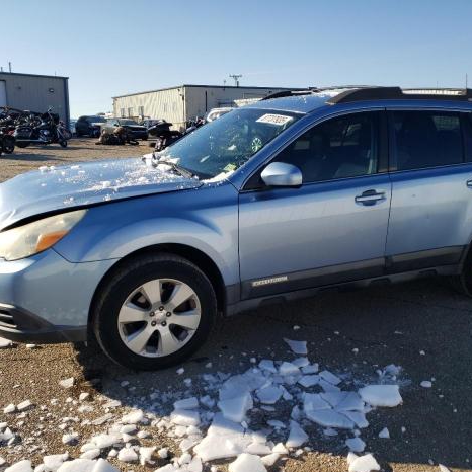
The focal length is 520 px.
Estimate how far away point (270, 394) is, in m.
3.09
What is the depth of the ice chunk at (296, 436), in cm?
270.3
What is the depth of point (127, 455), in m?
2.53
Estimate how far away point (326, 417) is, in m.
2.85
